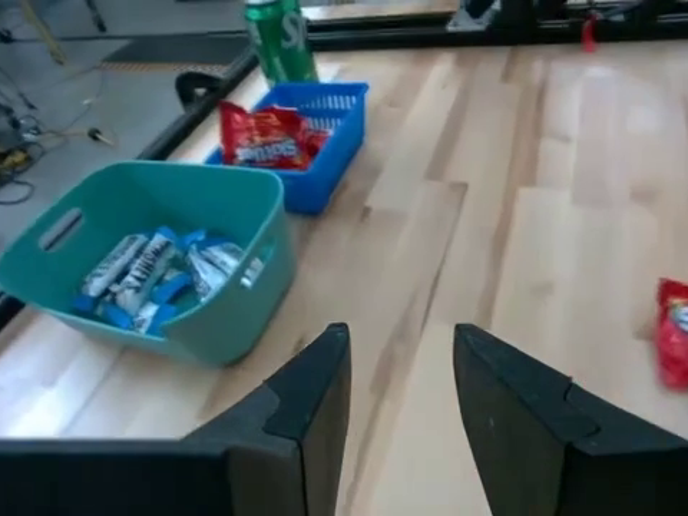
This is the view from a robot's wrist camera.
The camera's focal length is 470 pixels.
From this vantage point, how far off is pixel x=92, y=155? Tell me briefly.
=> Roughly 2.515 meters from the viewpoint.
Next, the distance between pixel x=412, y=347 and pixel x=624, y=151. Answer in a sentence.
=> It's about 0.272 meters.
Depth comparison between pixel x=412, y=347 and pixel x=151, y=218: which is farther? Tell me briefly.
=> Looks like pixel x=151, y=218.
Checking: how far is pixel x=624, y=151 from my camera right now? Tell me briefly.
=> Looks like 0.403 meters.
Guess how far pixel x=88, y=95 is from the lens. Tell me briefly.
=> About 3.141 meters from the camera.
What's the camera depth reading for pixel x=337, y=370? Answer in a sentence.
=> It's 0.081 meters away.
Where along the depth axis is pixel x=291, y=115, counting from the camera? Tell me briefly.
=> Depth: 0.431 meters.
